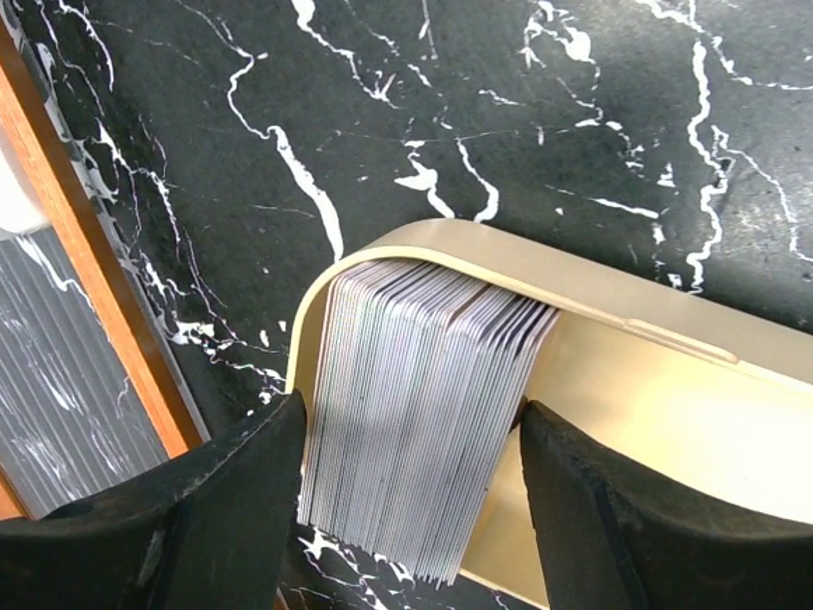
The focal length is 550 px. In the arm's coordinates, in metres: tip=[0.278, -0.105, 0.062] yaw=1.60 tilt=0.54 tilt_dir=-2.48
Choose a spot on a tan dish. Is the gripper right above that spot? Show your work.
Tan dish: pixel (742, 406)
Going straight down, the gripper lands at: (409, 409)
Gap right in the image: about 0.090 m
Gap up in the image: about -0.007 m
Image right, in the arm's axes = (cos(yaw), sin(yaw)) = (cos(1.60), sin(1.60)) = (-0.029, 1.000)
Image up, in the arm's axes = (-sin(yaw), cos(yaw)) = (-1.000, -0.029)
Move = gap right * image right + gap up * image up = 0.090 * (-0.029, 1.000) + (-0.007) * (-1.000, -0.029) = (0.004, 0.090) m
New position = tip + move = (0.278, -0.105) + (0.004, 0.090) = (0.282, -0.015) m
Length of the move = sqrt(0.004^2 + 0.090^2) = 0.090 m
Lined up (within 0.02 m)? 0.090 >= 0.02, so no
